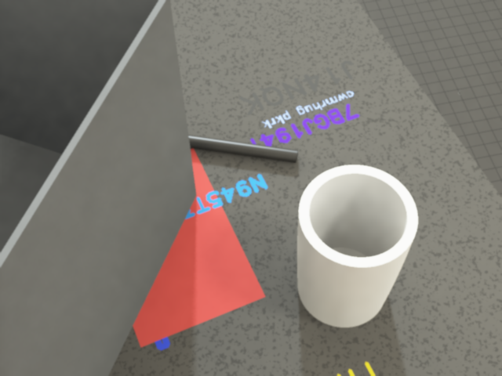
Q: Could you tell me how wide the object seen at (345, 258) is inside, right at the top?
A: approximately 31 mm
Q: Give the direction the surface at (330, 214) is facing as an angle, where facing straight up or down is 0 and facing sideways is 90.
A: approximately 88°
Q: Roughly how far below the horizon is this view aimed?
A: approximately 58°
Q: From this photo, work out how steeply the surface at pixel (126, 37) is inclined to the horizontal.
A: approximately 90°
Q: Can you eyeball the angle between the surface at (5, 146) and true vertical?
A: approximately 90°
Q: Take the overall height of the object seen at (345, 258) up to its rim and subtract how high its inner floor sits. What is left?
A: approximately 49 mm
